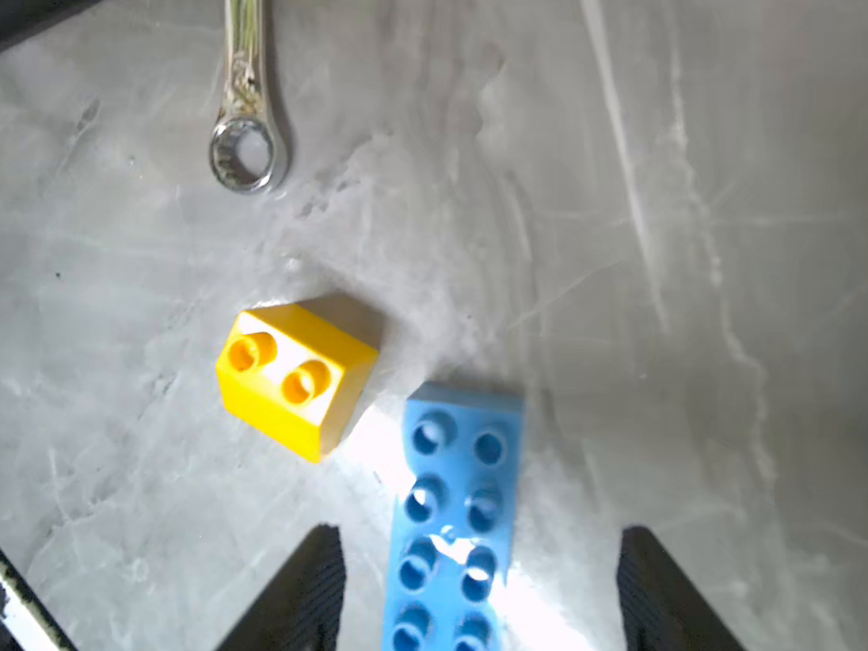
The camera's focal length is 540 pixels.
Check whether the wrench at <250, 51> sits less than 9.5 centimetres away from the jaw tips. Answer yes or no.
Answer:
No.
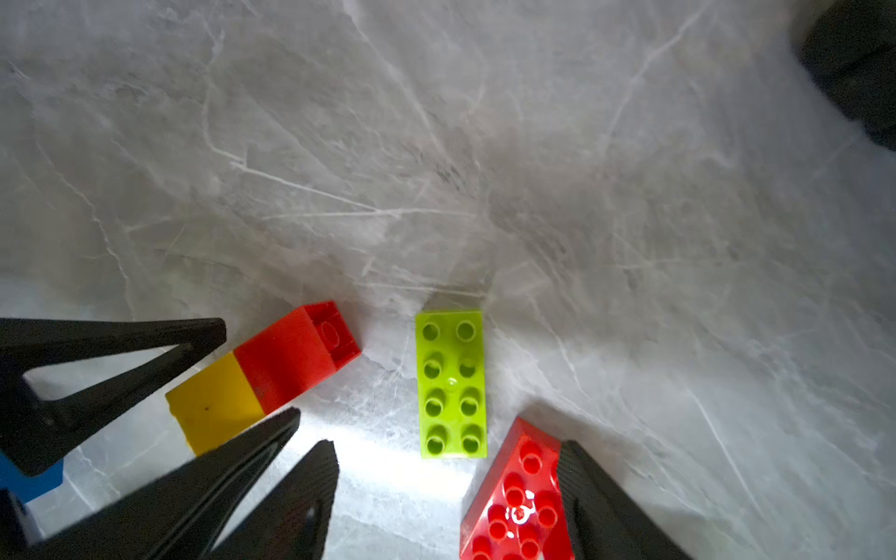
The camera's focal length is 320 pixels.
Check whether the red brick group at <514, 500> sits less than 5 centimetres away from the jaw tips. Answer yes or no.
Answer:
No.
